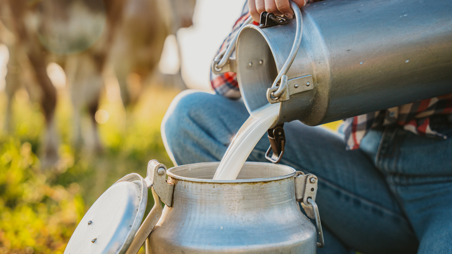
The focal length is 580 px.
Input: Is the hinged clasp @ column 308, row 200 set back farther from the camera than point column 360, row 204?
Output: no
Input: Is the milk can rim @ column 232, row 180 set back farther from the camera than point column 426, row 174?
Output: no
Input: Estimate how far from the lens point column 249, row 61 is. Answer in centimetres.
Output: 94.4 centimetres
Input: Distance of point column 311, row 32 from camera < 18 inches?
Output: no
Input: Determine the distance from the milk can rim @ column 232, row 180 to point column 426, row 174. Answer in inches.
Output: 14.6 inches
